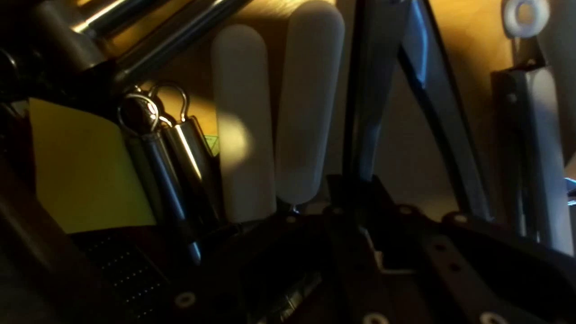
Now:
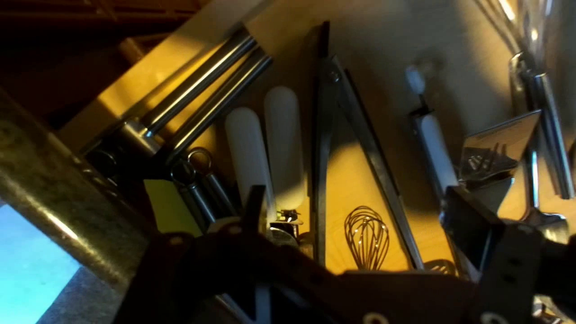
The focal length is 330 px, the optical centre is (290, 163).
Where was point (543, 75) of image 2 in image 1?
out of view
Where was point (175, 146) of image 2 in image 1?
[132, 65]
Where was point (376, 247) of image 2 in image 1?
hidden
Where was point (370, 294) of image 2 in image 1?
on the gripper
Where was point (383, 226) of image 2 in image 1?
hidden
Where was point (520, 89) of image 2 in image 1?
out of view
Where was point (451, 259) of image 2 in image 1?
hidden
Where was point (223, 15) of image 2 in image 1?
out of view
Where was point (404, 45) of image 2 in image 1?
out of view
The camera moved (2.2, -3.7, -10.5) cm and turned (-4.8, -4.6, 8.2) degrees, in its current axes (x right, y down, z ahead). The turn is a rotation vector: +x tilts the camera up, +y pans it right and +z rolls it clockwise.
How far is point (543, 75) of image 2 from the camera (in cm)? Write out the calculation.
Match in image 1: out of view, so can't triangulate
Depth ~ 25.8 cm
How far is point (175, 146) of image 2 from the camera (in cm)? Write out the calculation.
Match in image 1: (132, 65)
Lens distortion: small
Without the rotation = (132, 65) rotated by (4.8, 4.6, -8.2) degrees = (146, 60)
Shift in y = 60 - 146 = -86 px
Pixels from centre = 60 - 163 = -103 px
Depth = (focal length * move down - pixels from centre * move ahead) / shift = (330 * (-3.7) - (-103) * (-10.5)) / (-86) = (-1221 - 1081.5) / (-86) = -2302.5 / (-86) = 26.8 cm
